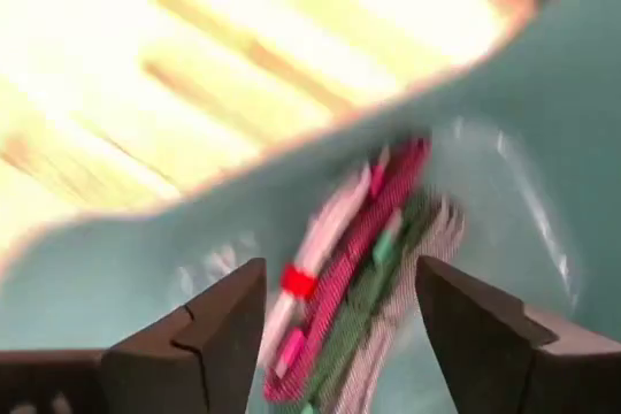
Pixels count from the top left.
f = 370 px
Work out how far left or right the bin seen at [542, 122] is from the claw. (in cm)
13.6cm to the right
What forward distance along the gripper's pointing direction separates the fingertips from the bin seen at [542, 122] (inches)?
Approx. 5.7in
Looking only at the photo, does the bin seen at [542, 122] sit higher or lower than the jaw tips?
Higher
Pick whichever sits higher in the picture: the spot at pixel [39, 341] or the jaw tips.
The jaw tips
